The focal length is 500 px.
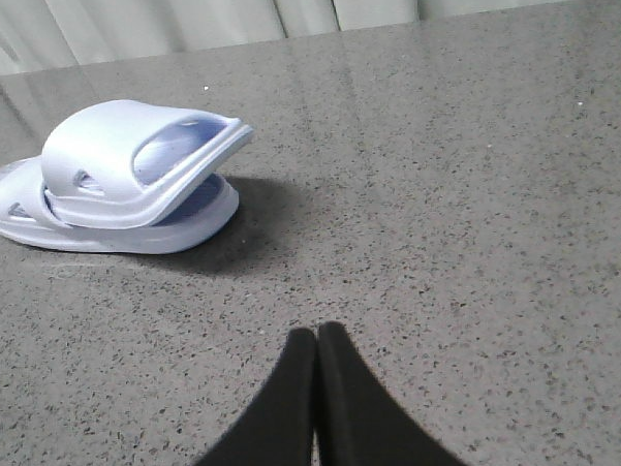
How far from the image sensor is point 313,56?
572mm

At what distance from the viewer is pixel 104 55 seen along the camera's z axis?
31.82 inches

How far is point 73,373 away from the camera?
296 mm

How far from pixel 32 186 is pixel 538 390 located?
35.4 centimetres

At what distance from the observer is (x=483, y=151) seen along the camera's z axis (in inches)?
13.78

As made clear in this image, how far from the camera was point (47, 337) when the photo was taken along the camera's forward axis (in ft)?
1.071

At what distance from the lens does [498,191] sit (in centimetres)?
31.4

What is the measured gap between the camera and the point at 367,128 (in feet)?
1.372

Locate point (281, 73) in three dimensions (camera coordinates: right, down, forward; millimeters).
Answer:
(-32, -176, 560)

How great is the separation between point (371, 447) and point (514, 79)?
41.1cm

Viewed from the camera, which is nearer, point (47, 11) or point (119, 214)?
point (119, 214)

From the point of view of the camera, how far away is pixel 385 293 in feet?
0.906

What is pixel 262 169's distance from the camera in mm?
413

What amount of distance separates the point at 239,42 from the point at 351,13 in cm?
17.7

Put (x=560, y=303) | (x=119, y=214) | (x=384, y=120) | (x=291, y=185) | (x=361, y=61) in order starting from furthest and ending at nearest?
(x=361, y=61) > (x=384, y=120) > (x=291, y=185) > (x=119, y=214) > (x=560, y=303)

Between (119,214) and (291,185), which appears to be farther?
(291,185)

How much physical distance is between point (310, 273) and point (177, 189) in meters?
0.091

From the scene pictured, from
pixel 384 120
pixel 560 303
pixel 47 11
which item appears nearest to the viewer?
pixel 560 303

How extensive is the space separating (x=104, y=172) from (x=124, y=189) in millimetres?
16

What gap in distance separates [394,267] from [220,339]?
0.348 ft

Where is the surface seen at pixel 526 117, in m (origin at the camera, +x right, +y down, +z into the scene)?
(0.157, -0.084, 0.368)

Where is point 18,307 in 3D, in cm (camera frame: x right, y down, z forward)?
(-20.4, 5.2, 35.9)

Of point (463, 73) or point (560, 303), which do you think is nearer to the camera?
point (560, 303)
